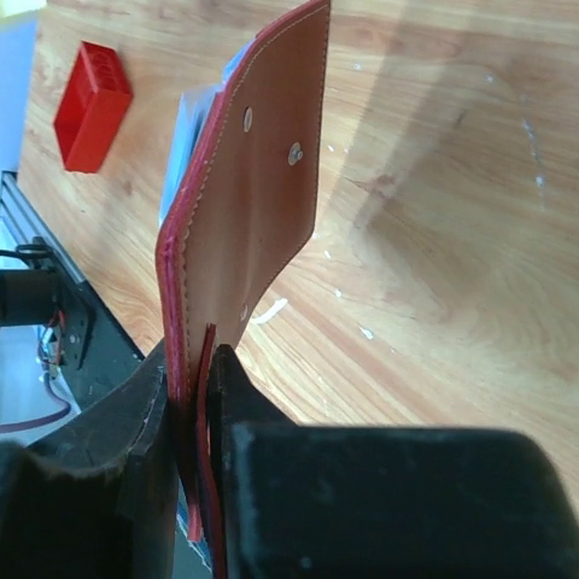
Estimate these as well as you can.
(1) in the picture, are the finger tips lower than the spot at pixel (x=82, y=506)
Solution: no
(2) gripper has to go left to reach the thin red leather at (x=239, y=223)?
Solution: no
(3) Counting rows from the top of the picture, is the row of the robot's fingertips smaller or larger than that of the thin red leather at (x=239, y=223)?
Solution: larger
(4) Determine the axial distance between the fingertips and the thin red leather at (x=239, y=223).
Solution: about 3.2 centimetres
